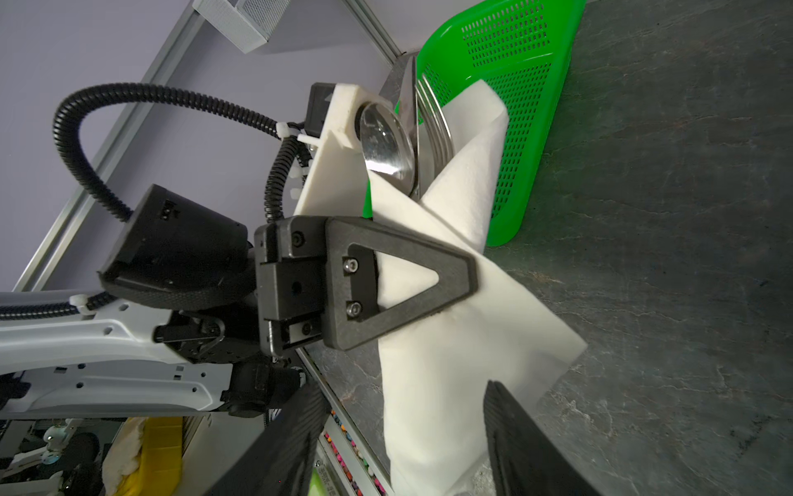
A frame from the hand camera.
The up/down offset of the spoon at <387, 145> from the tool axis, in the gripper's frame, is 63 millimeters up.
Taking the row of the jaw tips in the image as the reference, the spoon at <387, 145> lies above it.
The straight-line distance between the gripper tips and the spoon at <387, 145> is 110 millimeters.
